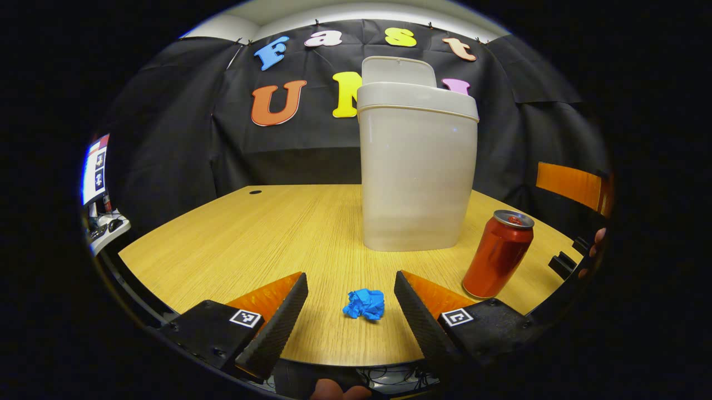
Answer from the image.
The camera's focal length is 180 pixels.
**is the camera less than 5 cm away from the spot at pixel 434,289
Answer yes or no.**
no

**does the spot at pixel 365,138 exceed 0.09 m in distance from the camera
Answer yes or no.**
yes

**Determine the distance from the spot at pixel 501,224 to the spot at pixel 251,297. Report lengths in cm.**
about 22.3 cm

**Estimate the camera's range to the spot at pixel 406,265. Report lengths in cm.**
about 24.2 cm

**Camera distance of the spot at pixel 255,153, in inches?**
about 28.2 in

